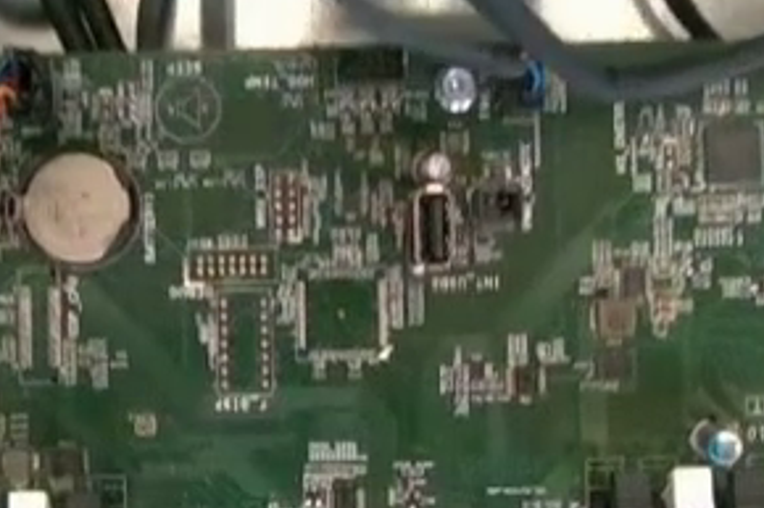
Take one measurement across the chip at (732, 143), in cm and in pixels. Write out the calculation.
True span ≈ 1.2 cm
Edge pixels: (732, 119), (732, 185)
Span in the image = 185 - 119 = 66 px
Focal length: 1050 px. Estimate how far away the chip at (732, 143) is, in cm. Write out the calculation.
Distance = focal length · true span / span in the image = 1050 · 1.2 / 66 = 19.1 cm
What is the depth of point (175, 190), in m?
0.197
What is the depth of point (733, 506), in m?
0.178
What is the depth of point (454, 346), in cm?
19.6
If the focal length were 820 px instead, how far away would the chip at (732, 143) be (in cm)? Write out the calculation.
Distance = focal length · true span / span in the image = 820 · 1.2 / 66 = 14.9 cm
